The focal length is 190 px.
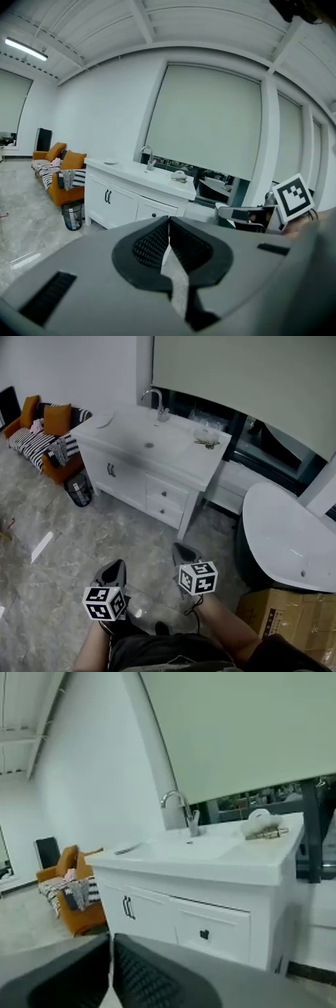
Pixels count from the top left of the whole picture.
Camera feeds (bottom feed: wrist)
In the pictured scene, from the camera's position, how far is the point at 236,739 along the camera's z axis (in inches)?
39.36

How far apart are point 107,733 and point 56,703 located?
1.465 metres

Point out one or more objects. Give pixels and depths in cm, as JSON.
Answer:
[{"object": "drawers", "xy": [228, 931], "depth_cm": 54.9}]

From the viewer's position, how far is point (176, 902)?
2.207 ft

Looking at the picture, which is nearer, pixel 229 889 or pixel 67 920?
pixel 229 889

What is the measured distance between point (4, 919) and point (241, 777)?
11.044 feet

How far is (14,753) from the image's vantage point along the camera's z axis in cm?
278.4

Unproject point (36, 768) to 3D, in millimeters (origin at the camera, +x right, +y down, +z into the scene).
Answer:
(-2826, -1666, 3355)

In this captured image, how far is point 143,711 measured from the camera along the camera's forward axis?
123.2 centimetres

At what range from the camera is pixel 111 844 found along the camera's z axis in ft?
5.968

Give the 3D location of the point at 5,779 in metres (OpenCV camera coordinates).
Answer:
(-3.811, -1.548, 3.319)

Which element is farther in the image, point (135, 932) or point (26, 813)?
point (26, 813)

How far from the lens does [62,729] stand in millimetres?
1986

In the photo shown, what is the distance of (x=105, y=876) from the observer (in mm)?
1020

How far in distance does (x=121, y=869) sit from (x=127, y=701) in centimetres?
119.9

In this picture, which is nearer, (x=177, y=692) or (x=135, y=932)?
(x=135, y=932)

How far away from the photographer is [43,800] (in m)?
3.509

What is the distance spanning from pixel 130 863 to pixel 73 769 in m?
1.867
